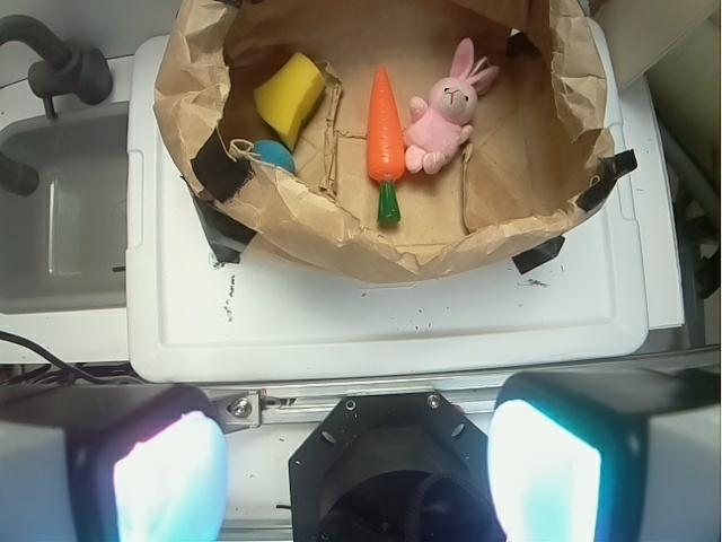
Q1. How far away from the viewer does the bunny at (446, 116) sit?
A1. 0.266m

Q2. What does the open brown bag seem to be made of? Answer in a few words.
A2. Crumpled brown paper

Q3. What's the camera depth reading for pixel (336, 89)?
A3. 0.295m

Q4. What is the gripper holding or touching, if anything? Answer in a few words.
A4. Nothing that can be seen

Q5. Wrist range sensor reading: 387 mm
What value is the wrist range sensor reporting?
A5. The wrist range sensor is reporting 387 mm.

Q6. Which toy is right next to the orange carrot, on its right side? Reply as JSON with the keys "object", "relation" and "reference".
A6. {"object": "pink bunny", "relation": "next to", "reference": "orange carrot"}

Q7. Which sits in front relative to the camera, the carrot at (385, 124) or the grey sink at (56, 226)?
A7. the carrot

